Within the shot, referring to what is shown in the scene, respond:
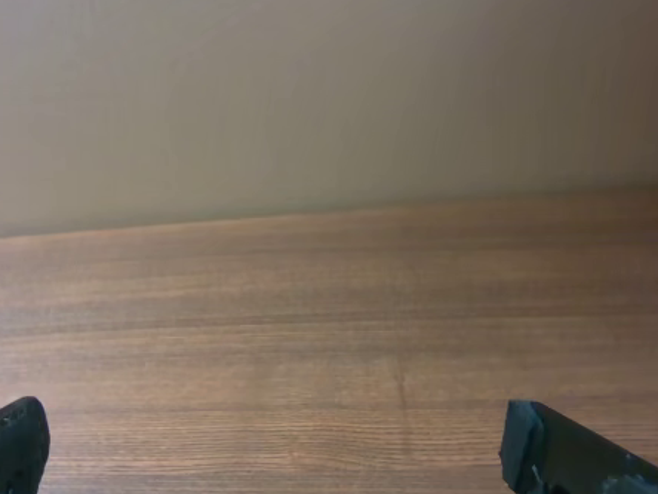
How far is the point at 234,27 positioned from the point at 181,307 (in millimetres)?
320

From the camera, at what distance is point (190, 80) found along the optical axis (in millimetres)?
558

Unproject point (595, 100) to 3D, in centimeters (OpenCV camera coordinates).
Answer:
(31.2, -17.3, 59.7)

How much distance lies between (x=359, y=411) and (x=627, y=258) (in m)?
0.32

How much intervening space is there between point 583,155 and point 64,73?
64.4 cm

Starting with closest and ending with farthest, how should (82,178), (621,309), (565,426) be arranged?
(565,426), (621,309), (82,178)

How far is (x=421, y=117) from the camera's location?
59.5cm

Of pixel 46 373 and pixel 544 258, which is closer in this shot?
pixel 46 373

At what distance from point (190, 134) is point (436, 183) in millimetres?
320

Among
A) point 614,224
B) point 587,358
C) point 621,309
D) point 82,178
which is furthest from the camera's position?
point 82,178

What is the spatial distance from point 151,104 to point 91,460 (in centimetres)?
41.7

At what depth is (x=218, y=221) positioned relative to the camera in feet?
2.05

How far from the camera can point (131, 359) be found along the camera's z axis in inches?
15.41

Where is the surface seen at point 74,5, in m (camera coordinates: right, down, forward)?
(-0.286, -0.272, 0.511)

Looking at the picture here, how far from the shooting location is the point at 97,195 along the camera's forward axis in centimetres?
61.8

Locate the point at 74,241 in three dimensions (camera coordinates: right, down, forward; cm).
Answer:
(-33.4, -0.8, 60.1)

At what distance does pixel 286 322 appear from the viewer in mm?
428

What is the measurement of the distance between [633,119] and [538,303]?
32.5 centimetres

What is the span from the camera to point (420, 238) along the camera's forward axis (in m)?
0.55

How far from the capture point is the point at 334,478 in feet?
0.95

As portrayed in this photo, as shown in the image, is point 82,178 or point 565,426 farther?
point 82,178

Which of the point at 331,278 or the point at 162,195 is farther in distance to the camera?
the point at 162,195

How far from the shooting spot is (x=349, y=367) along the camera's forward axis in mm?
374
